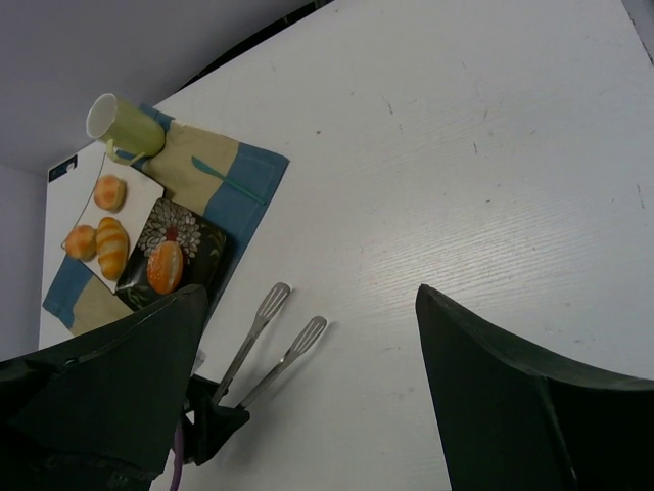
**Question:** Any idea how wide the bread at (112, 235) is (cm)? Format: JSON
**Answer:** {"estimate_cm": 5.4}

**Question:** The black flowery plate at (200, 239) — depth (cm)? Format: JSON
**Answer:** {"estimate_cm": 64.5}

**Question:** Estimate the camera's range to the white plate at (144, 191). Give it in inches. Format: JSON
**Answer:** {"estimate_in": 28.7}

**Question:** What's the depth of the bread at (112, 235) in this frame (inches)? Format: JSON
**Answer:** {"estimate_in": 28.2}

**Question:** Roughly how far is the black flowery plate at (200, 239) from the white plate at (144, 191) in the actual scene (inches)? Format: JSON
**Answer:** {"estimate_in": 7.1}

